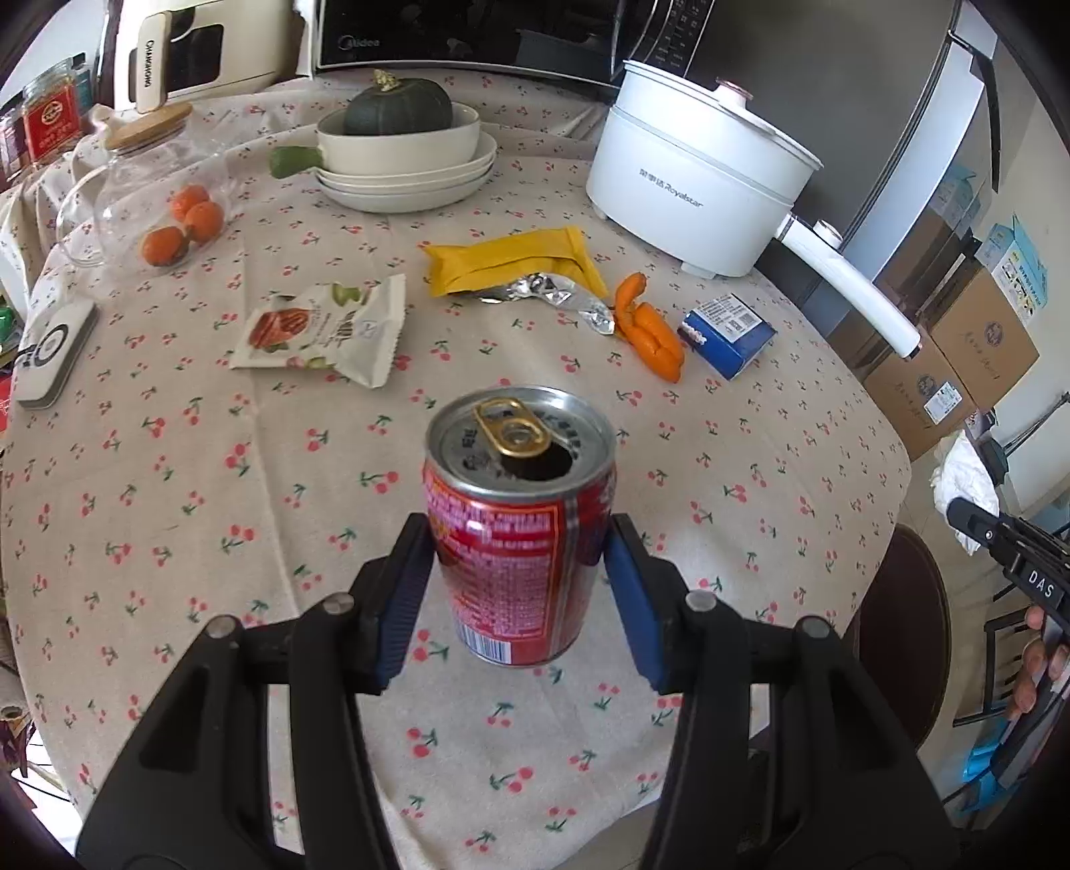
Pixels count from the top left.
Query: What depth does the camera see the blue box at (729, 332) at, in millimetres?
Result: 280
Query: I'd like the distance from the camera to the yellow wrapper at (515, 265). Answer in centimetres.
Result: 26.5
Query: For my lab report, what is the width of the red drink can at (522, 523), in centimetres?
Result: 4.5
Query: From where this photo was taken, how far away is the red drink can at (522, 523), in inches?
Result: 3.5
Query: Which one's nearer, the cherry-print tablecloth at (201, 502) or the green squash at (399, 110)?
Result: cherry-print tablecloth
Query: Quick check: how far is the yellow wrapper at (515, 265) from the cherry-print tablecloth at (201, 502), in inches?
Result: 9.4
